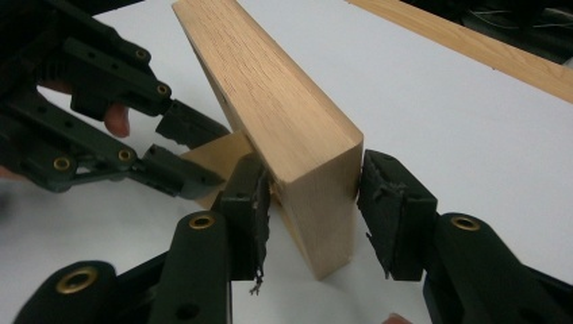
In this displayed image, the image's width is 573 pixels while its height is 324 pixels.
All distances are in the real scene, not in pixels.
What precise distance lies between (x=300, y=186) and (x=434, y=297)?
0.040m

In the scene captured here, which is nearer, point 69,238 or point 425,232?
point 425,232

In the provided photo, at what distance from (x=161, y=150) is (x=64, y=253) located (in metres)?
0.122

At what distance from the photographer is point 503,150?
233 millimetres

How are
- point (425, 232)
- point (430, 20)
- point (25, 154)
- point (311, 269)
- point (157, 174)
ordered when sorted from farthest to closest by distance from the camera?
point (430, 20), point (311, 269), point (157, 174), point (25, 154), point (425, 232)

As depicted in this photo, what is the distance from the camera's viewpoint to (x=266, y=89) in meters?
0.095

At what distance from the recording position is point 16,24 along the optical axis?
4.73 inches

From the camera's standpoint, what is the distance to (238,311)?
6.54 inches

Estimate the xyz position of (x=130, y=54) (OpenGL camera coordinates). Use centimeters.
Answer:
(-8.1, 5.6, -15.3)

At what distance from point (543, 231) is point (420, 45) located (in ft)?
0.739

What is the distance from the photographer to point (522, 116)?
257 mm

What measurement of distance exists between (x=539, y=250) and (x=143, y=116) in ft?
1.036

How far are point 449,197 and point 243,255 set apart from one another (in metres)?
0.184

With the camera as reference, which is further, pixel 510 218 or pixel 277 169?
pixel 510 218

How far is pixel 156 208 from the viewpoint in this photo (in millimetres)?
208

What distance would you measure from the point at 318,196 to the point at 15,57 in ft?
0.422

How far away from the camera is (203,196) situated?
0.497ft

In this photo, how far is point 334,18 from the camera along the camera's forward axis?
1.218 feet

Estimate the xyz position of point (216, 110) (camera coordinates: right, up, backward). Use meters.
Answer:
(-0.064, 0.048, -0.271)

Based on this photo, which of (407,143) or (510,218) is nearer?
(510,218)

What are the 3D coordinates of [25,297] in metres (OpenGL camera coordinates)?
(-0.155, -0.081, -0.173)

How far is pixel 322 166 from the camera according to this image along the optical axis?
0.254 feet

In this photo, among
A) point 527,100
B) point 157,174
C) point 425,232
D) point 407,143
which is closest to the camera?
point 425,232
